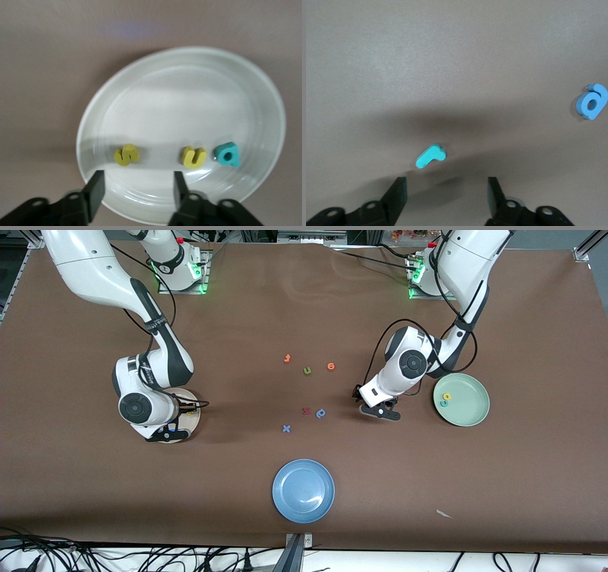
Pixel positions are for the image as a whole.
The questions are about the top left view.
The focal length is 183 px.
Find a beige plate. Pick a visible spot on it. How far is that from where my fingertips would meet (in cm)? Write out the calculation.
Where the fingertips would meet: pixel (140, 179), depth ≈ 16.4 cm
Beige plate: pixel (141, 76), depth ≈ 15.5 cm
Ahead = object depth − fingertip depth = 15.5 − 16.4 = -0.9 cm
Right of the fingertips ≈ 0.2 cm
Down from the fingertips ≈ -9.2 cm
Straight-line distance = √(ahead² + right² + down²) = √((-0.9)² + 0.2² + (-9.2)²) = 9.2 cm
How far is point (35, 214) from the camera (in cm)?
9.7
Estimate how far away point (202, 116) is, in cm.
18.5
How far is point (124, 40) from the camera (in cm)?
15.4
